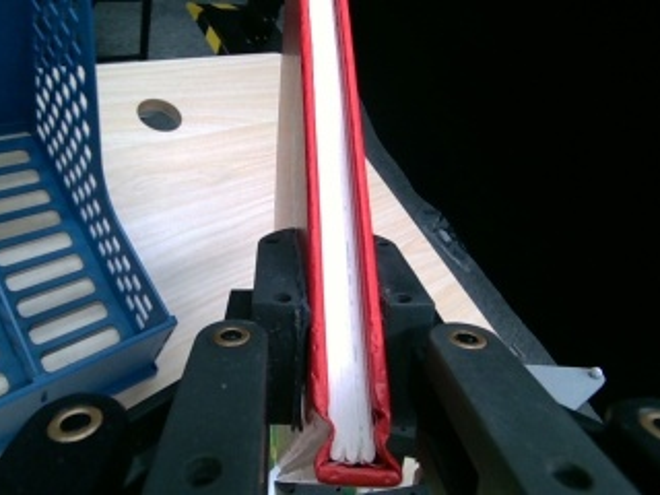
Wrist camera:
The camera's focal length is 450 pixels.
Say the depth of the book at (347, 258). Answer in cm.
9
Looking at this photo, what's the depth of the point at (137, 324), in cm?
34
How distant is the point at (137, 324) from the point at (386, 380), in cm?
31
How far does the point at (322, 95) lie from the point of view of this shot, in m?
0.11
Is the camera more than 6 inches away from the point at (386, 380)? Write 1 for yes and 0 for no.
0
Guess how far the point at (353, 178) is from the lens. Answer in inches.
4
